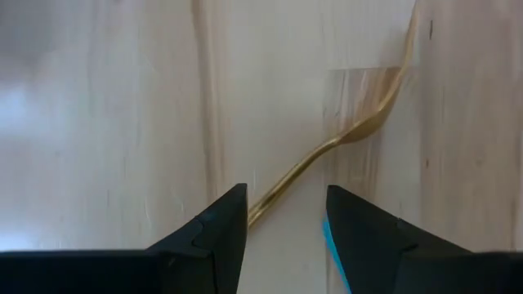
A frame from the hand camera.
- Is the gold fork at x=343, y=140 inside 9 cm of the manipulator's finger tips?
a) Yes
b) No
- a
